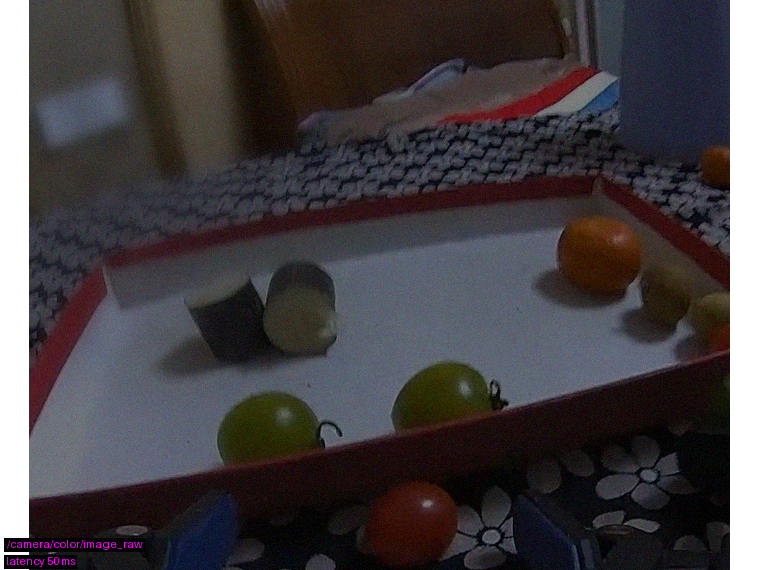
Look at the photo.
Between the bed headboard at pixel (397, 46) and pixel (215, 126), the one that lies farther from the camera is the bed headboard at pixel (397, 46).
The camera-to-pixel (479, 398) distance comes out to 0.189 m.
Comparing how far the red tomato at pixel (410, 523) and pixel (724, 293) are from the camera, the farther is pixel (724, 293).
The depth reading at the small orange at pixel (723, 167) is 0.435 m.
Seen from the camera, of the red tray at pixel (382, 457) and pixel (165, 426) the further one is pixel (165, 426).
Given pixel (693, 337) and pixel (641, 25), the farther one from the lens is pixel (641, 25).
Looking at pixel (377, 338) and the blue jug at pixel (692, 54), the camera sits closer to pixel (377, 338).
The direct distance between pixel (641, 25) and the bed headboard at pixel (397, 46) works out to 1.130 m.
